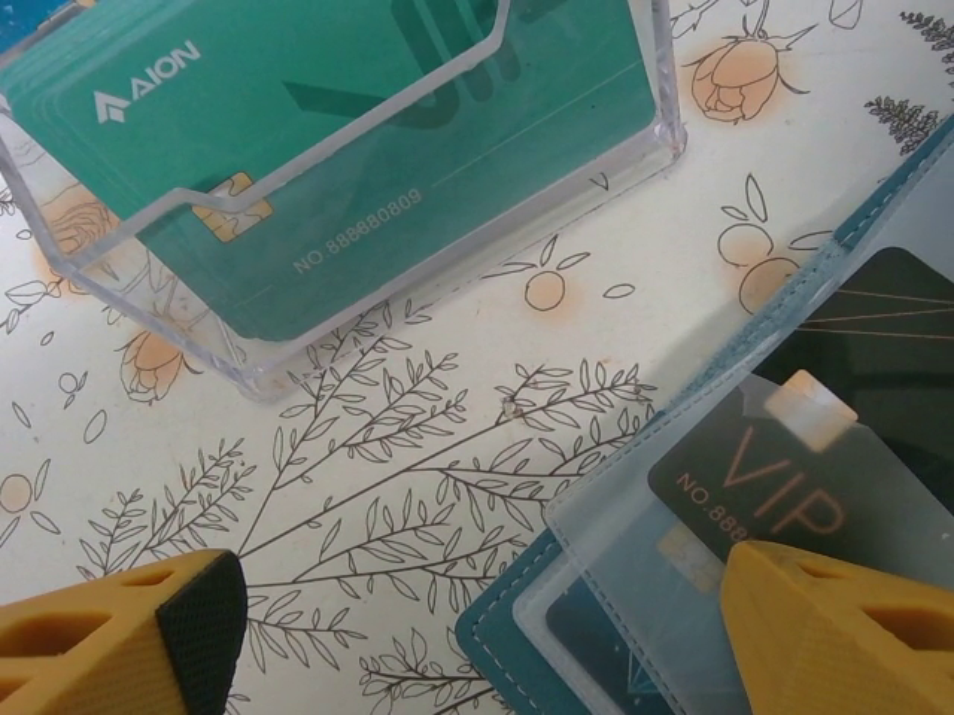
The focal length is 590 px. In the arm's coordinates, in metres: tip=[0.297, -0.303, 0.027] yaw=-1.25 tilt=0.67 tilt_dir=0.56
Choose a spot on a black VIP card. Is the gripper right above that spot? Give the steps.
Black VIP card: pixel (805, 477)
Going straight down, the gripper lands at: (501, 560)
Gap right in the picture ≈ 0.051 m
Gap up in the picture ≈ 0.015 m
Picture right, in the arm's axes = (cos(yaw), sin(yaw)) = (cos(-1.25), sin(-1.25)) = (0.315, -0.949)
Picture up, in the arm's axes = (-sin(yaw), cos(yaw)) = (0.949, 0.315)
Move = gap right × picture right + gap up × picture up = 0.051 × (0.315, -0.949) + 0.015 × (0.949, 0.315) = (0.030, -0.044) m
Target = tip + move = (0.297, -0.303) + (0.030, -0.044) = (0.327, -0.347) m
Length of the move = √(0.030² + (-0.044)²) = 0.053 m
Lined up (within 0.02 m)? 0.053 ≥ 0.02, so no
